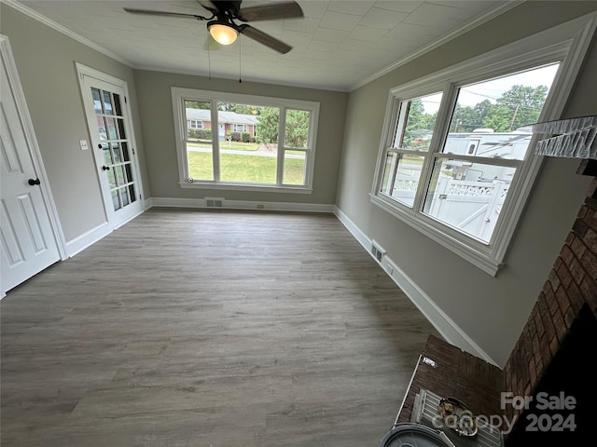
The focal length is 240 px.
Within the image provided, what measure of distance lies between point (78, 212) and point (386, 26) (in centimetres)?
403

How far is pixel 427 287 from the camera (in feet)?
7.76

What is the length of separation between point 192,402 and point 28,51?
3473 mm

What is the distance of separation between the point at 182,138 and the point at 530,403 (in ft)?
17.6

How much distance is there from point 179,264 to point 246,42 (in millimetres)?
2704

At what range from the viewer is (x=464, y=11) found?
5.82 ft

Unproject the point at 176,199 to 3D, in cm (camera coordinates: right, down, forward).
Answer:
(-253, -49, 490)

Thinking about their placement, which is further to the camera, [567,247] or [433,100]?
[433,100]

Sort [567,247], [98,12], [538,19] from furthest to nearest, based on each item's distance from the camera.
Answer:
[98,12] → [538,19] → [567,247]

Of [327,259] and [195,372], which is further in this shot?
[327,259]

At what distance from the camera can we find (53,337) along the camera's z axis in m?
1.80

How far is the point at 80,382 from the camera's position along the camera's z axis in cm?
150

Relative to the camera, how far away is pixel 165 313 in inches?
83.4

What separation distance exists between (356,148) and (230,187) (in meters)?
2.65

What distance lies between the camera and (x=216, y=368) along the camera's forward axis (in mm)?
1666

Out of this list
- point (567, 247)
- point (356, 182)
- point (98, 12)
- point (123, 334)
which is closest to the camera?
point (567, 247)

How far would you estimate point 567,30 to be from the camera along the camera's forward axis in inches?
51.7

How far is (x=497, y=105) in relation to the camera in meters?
1.82

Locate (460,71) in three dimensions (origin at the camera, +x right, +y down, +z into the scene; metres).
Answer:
(1.39, -1.31, 2.03)

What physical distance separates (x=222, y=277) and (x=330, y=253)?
5.19 feet

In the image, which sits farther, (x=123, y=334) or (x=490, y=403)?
(x=123, y=334)

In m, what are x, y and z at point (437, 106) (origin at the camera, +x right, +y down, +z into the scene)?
(1.43, -1.21, 2.44)

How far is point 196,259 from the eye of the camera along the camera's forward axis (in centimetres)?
303
